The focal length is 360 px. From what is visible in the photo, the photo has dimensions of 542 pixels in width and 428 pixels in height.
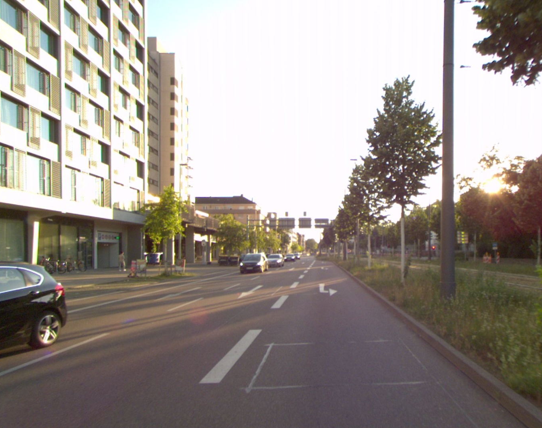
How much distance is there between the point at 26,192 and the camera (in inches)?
972

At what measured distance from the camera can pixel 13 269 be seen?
75.0 feet

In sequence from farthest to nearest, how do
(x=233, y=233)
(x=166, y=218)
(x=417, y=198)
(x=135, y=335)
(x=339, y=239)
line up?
(x=339, y=239) > (x=233, y=233) > (x=166, y=218) > (x=417, y=198) > (x=135, y=335)

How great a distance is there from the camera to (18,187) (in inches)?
951

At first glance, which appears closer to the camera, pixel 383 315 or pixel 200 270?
pixel 383 315

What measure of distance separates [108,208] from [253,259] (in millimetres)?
12586

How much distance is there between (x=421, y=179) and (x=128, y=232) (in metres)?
33.0

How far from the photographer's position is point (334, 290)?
14.7 m

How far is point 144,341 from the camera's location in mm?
7454

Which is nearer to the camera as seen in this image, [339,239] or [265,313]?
[265,313]

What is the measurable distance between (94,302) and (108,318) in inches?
175

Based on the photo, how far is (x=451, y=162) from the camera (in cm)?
823

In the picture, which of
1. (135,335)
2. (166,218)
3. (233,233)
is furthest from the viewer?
(233,233)

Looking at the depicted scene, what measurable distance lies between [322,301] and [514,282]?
30.1 feet

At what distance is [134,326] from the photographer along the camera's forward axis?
30.6 feet

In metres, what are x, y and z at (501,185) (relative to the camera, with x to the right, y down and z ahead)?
(32.37, -4.00, 47.38)

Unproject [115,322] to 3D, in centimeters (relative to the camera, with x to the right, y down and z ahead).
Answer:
(-397, 289, 1007)

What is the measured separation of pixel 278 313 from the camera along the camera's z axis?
9892 millimetres

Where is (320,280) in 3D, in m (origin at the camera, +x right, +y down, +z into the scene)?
(2.94, 3.79, 20.22)

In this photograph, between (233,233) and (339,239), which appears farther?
(339,239)

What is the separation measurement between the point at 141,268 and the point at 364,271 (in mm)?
14167

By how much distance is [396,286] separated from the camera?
12869 mm

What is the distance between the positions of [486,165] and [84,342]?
6895 cm
